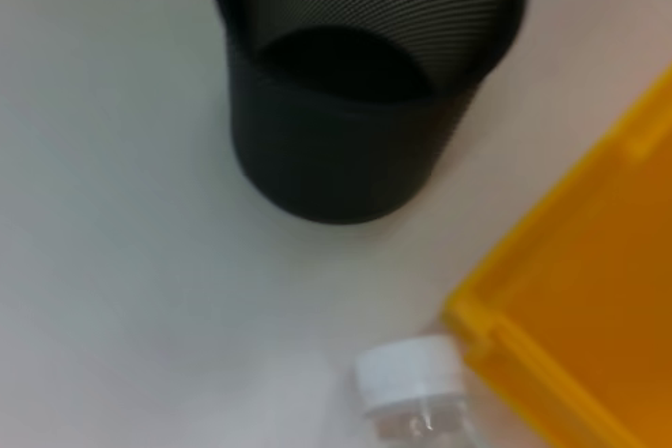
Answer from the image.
Where would you grab the yellow bin at column 573, row 317, its left or right side, to pull it out toward the nearest side edge of the image? Answer: Right
With 12 o'clock as straight ahead, which is closer to the direction of the yellow bin at column 573, row 317 for a viewer at the camera looking where it looks: 9 o'clock or 3 o'clock? Answer: 3 o'clock
